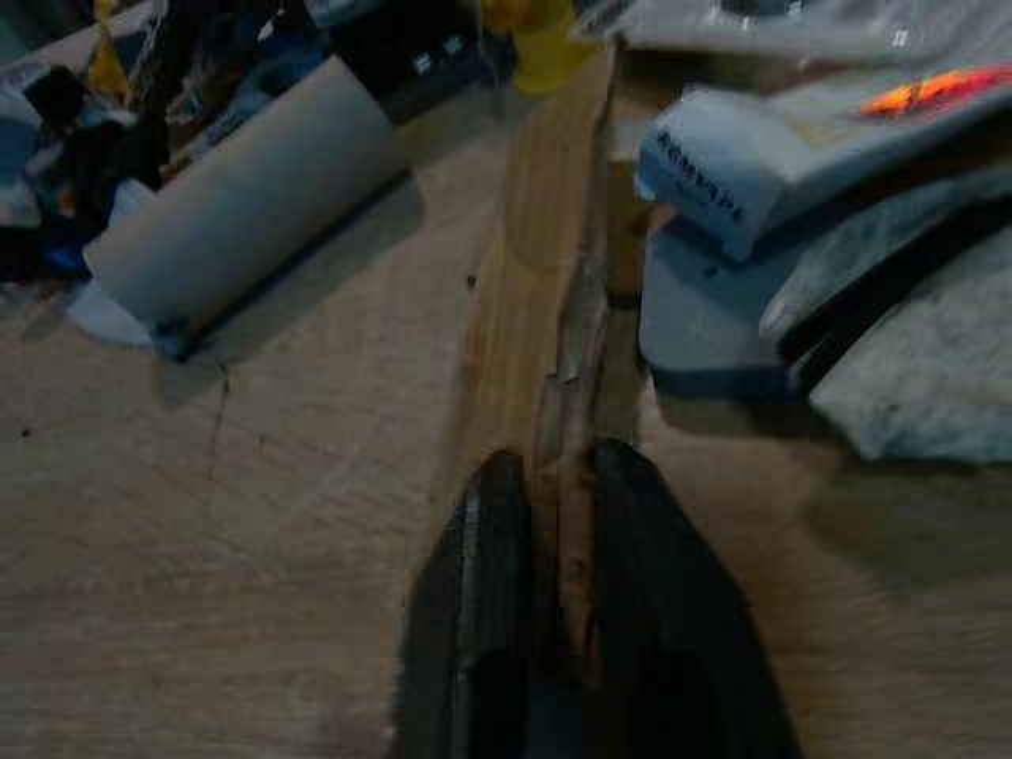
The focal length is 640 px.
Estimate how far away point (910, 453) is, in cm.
10.9
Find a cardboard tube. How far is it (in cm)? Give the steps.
Position in the image: (321, 149)
Edges: (122, 304), (377, 106)
Size in the image = sqrt((377 - 122)**2 + (304 - 106)**2) = 323 px
True size ~ 10.6 cm
Depth = focal length * true size / size in the image = 640 * 10.6 / 323 = 21.0 cm
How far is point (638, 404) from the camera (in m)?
0.15
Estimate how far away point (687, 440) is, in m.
0.14
